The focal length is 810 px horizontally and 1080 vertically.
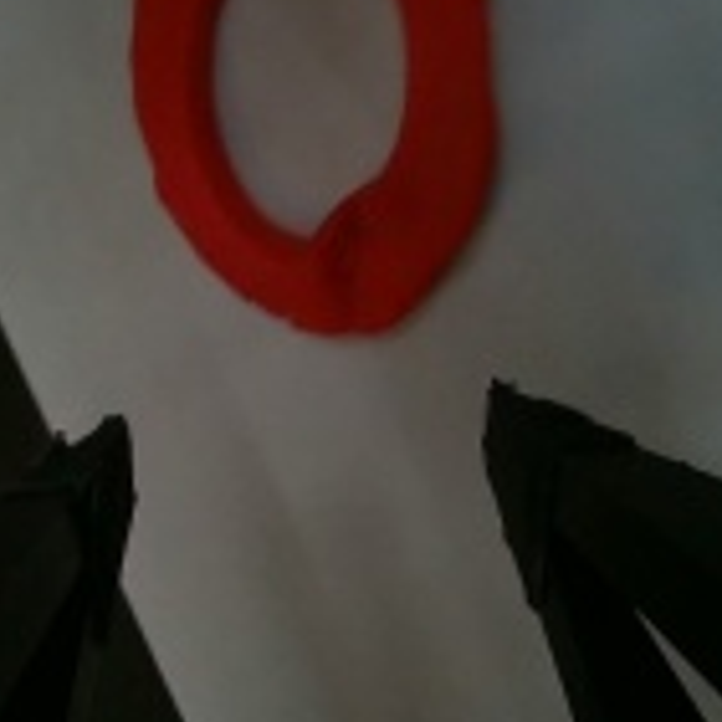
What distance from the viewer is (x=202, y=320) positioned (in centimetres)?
21.6

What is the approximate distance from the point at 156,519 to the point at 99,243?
64 millimetres

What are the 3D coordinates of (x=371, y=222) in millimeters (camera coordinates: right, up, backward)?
(2, 24, -189)

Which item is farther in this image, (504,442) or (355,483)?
(355,483)

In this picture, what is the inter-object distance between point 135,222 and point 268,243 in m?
0.043

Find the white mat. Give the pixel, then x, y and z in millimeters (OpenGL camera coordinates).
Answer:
(714, 258), at (70, 15, -167)

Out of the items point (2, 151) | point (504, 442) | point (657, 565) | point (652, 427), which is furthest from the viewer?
point (2, 151)

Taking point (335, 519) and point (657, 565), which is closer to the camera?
point (657, 565)

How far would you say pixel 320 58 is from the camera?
0.615 ft

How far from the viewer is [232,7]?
0.631 ft

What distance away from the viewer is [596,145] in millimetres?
171

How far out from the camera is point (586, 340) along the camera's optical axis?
0.180 meters

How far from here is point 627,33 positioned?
0.164 m

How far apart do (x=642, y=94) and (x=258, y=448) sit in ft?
0.375

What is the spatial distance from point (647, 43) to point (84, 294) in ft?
0.510

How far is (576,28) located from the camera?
16.7 centimetres

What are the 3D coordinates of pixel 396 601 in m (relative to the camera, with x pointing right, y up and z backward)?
(0.009, -0.047, -0.212)

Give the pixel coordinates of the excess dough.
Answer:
(314,53)

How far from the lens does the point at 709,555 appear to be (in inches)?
3.59
